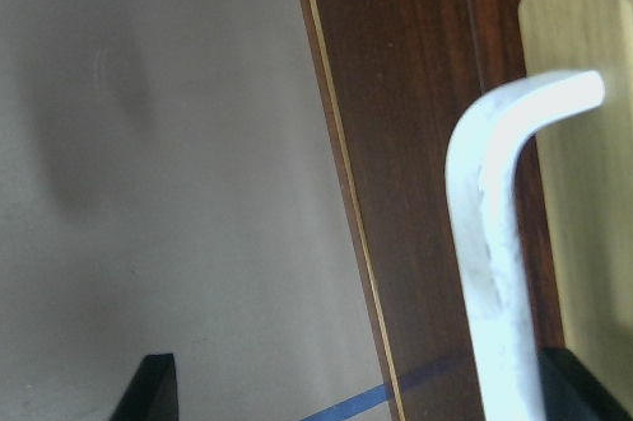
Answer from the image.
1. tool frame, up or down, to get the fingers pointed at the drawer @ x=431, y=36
Up.
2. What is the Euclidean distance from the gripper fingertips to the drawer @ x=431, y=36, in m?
Approximately 0.095 m.
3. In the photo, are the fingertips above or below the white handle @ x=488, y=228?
Below.
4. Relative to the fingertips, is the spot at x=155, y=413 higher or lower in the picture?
Lower.
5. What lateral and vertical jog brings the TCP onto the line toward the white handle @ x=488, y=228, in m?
Right by 0.023 m, up by 0.048 m.
